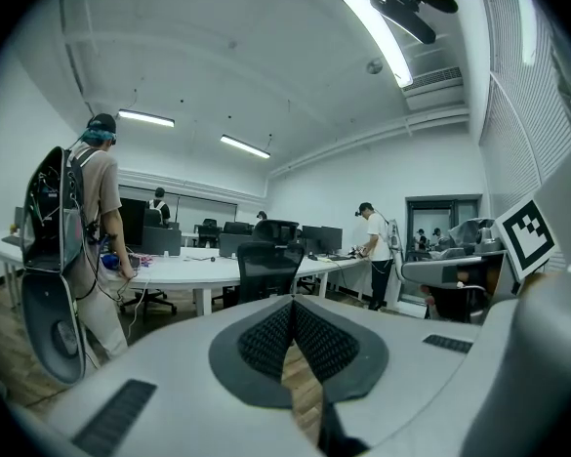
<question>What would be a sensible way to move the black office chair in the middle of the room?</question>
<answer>Hold its backrest and push gently.</answer>
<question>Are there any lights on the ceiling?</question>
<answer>Yes, several long, bright lights are on the ceiling.</answer>
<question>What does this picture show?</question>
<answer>A wide fisheye view past a gripper shows a white-walled office where people wearing caps and backpacks stand at white tables with monitors and black chairs.</answer>
<question>I want to know how far the surface at column 330, row 187 is from the camera.</question>
<answer>That's 313 cm.</answer>
<question>How far away does the long white table at column 199, row 269 sit from the point where this was shot?</question>
<answer>About 101 cm.</answer>
<question>How much distance separates the camera from the black office chair at column 267, row 264?</question>
<answer>Estimated at 100 cm.</answer>
